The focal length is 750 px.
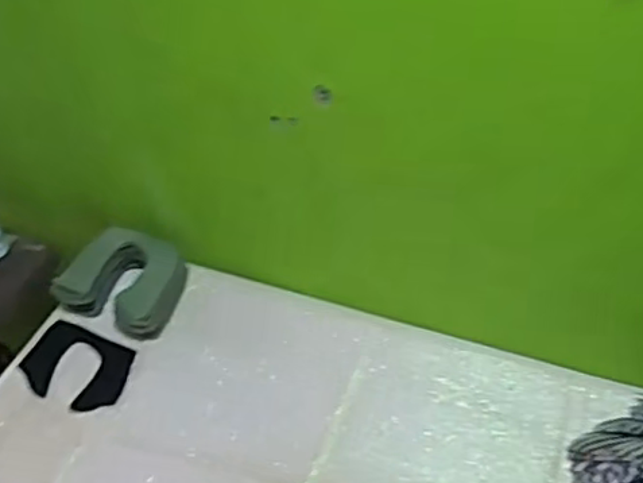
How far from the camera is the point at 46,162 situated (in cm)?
111.1

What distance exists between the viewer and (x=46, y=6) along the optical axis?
0.902 meters

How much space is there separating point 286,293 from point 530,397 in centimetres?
35.6

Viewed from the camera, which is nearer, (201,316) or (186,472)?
(186,472)

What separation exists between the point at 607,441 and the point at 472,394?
0.541 ft

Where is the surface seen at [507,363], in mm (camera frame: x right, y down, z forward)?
(237, 156, 972)

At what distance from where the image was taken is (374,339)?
98.5 cm

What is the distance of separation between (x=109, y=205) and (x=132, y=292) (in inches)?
7.27

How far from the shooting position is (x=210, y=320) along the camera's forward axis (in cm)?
103.6

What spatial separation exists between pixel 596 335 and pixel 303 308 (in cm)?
37.8

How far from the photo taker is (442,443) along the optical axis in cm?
88.6

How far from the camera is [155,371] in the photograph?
98.9cm

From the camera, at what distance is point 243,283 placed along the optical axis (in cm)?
107.8

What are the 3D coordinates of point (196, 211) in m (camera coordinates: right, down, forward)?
(-0.182, -0.044, 1.084)

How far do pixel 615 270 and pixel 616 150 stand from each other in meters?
0.180

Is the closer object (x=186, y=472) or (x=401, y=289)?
(x=186, y=472)

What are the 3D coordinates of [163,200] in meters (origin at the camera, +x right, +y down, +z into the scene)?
(-0.231, -0.060, 1.091)

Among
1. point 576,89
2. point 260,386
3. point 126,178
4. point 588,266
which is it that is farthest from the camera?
point 126,178

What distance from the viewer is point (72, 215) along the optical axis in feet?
3.748

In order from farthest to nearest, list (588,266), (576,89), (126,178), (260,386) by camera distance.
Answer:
(126,178) → (260,386) → (588,266) → (576,89)

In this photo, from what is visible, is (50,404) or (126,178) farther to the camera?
(126,178)

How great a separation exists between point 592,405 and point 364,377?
0.275 metres

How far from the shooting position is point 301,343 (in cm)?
101.1
